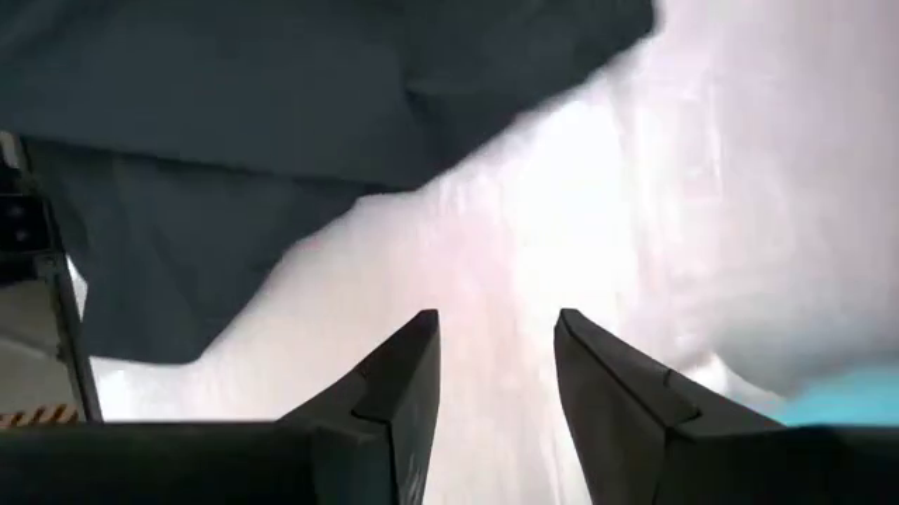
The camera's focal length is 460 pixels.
- For the black cloth at (332, 97), what's the left/right correction for the gripper? Reply in plain English.
- 0.094 m left or so.
- From the tips of the fingers, how far forward along the approach axis is the black cloth at (332, 97)? Reply in plain English.
- Still 0.236 m.
